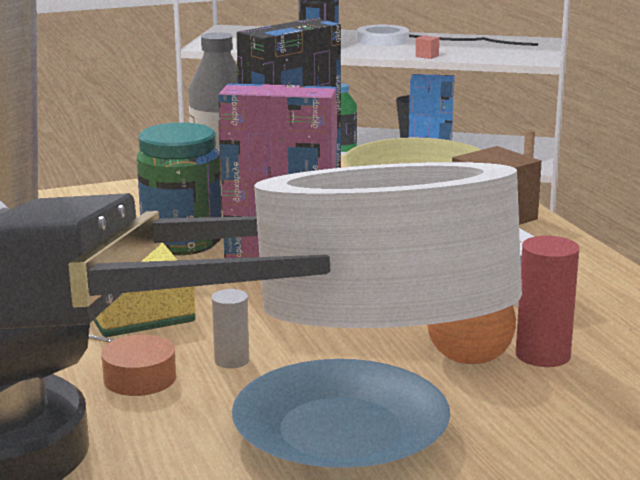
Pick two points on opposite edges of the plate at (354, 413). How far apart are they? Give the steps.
True span ≈ 14.0 cm
Edges: (232, 413), (449, 413)
Span in pixels = 449 - 232 = 217 px
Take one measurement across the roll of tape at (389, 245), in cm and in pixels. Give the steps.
True span ≈ 9.8 cm
Edges: (259, 253), (519, 238)
Span in pixels = √((519 - 259)² + (253 - 238)²) = 260 px
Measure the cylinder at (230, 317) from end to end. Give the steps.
True span ≈ 5.6 cm
Edges: (229, 289), (232, 367)
Span in pixels = √((232 - 229)² + (367 - 289)²) = 78 px
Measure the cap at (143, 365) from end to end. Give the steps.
True span ≈ 5.0 cm
Edges: (102, 365), (175, 365)
Span in pixels = 175 - 102 = 73 px
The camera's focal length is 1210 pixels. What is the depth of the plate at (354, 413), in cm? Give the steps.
Depth = focal length · true span / span in pixels = 1210 · 14.0 / 217 = 78.1 cm
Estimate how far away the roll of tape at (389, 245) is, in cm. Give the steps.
Depth = focal length · true span / span in pixels = 1210 · 9.8 / 260 = 45.6 cm
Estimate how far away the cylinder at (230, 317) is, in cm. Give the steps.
Depth = focal length · true span / span in pixels = 1210 · 5.6 / 78 = 86.9 cm
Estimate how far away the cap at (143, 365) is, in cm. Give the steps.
Depth = focal length · true span / span in pixels = 1210 · 5.0 / 73 = 82.9 cm
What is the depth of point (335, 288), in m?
0.428
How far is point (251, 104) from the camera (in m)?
0.979
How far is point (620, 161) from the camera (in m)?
3.411
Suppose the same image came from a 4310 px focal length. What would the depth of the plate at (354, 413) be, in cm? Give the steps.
Depth = focal length · true span / span in pixels = 4310 · 14.0 / 217 = 278.1 cm
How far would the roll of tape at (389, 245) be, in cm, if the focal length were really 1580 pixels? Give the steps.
Depth = focal length · true span / span in pixels = 1580 · 9.8 / 260 = 59.6 cm
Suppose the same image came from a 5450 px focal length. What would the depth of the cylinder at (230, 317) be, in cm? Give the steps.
Depth = focal length · true span / span in pixels = 5450 · 5.6 / 78 = 391.3 cm
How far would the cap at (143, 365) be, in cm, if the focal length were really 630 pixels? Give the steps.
Depth = focal length · true span / span in pixels = 630 · 5.0 / 73 = 43.2 cm
